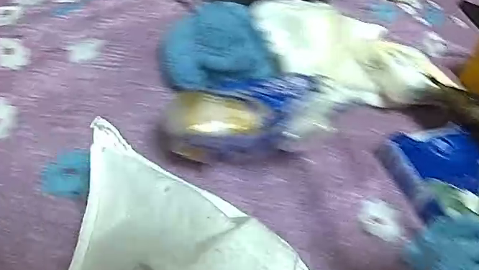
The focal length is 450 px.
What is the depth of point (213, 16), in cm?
21.0
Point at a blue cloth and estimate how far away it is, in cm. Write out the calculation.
Position in the image: (216, 47)
Edge pixels: (160, 55), (261, 36)
Size in the image = √((261 − 160)² + (55 − 36)²) = 103 px
True size ≈ 5.1 cm
Depth = focal length × true size / size in the image = 450 × 5.1 / 103 = 22.3 cm
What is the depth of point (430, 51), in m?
0.334
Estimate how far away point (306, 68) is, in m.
0.223
